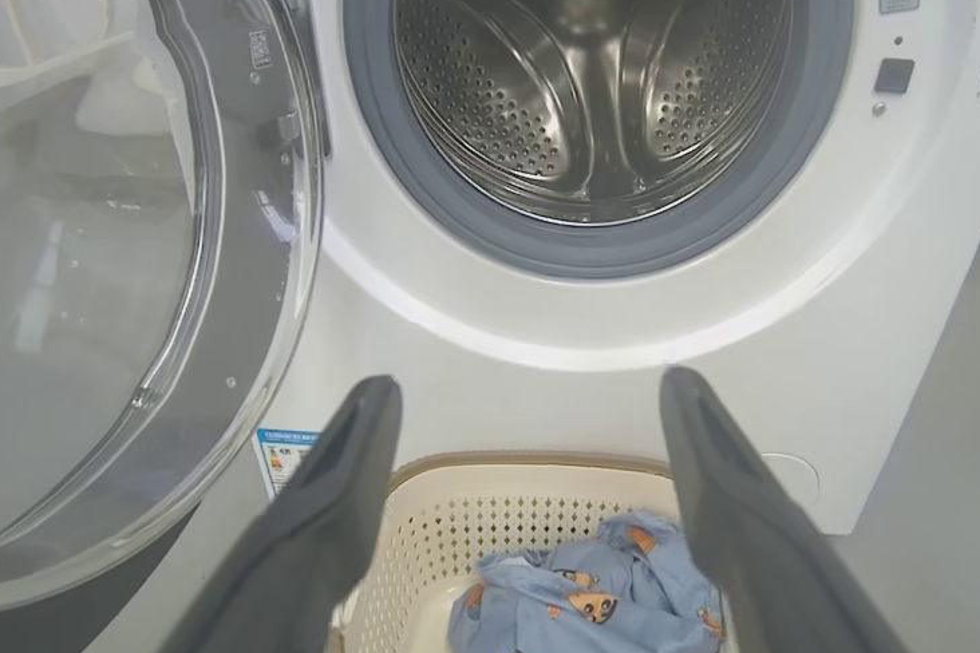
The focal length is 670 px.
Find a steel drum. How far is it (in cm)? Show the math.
Location: (596, 51)
Edge pixels: (396, 16), (789, 16)
Size in pixels = 789 - 396 = 393 px
Actual size ~ 26.2 cm
Distance = focal length * actual size / size in pixels = 670 * 26.2 / 393 = 44.7 cm
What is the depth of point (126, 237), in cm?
31.7
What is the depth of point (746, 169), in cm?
48.2
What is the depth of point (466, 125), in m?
0.491
